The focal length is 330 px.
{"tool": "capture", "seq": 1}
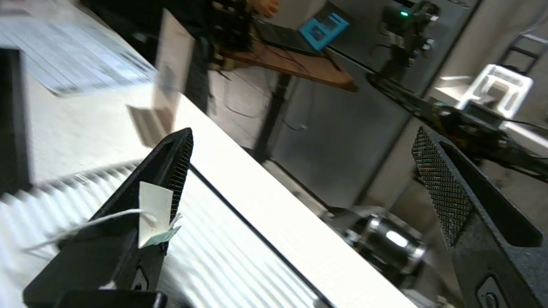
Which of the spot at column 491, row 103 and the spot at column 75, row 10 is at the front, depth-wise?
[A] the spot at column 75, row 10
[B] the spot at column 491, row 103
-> A
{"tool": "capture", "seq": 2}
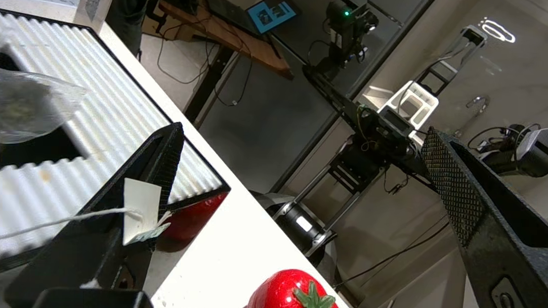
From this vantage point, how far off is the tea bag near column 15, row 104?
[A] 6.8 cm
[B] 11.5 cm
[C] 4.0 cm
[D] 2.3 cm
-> B
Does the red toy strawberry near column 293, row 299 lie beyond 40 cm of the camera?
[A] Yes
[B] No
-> B
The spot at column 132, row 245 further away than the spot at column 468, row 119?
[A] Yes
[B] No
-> B
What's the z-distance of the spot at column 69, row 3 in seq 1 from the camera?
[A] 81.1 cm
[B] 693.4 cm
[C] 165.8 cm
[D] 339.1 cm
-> A
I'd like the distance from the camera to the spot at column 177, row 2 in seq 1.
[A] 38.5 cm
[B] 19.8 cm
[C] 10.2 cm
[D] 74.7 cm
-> D
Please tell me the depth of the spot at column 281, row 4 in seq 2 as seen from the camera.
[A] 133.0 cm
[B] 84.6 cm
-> A
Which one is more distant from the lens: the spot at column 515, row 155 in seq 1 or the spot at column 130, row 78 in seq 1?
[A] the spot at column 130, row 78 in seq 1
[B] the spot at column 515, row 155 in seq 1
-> B
